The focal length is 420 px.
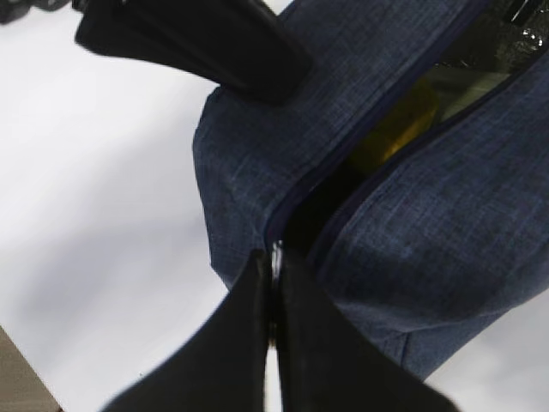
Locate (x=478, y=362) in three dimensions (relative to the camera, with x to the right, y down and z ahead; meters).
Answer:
(0.128, 0.109, 0.269)

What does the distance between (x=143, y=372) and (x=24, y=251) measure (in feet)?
0.485

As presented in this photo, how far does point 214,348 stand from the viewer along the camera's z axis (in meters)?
0.072

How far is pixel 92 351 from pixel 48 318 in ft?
0.152

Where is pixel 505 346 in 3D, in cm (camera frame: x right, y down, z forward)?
(14.6, 10.0, 27.1)

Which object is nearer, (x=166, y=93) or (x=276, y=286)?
(x=276, y=286)

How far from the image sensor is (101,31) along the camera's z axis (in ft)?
0.495

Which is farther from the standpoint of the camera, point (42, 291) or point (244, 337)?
point (42, 291)

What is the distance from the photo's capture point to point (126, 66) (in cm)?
44.3

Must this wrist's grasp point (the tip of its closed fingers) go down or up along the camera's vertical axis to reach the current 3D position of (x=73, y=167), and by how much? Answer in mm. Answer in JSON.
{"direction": "up", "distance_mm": 46}

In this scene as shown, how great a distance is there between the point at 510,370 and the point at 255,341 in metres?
0.256

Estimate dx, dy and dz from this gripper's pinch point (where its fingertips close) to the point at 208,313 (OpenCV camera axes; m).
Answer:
(-0.048, 0.063, 0.182)

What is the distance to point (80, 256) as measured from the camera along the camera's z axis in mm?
337

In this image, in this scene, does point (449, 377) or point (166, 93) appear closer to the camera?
point (449, 377)

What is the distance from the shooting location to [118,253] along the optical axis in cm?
33.4

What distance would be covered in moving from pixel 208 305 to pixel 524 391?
0.687 ft

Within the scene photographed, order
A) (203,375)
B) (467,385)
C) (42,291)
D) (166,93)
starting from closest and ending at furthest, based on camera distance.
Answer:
(203,375) < (467,385) < (42,291) < (166,93)

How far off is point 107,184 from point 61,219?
4.6cm

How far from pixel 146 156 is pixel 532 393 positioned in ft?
1.102

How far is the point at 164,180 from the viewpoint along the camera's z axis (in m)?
0.365

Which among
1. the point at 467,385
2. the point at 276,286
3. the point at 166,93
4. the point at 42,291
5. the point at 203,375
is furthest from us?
the point at 166,93

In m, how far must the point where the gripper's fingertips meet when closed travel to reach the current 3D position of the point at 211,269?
0.207

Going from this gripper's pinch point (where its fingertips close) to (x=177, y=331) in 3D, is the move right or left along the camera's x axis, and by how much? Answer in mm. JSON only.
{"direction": "left", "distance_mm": 69}

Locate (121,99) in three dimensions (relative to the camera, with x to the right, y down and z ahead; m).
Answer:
(-0.154, -0.090, 0.419)

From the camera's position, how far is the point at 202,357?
69mm

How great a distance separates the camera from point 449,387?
0.264m

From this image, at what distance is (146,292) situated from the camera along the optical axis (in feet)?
1.037
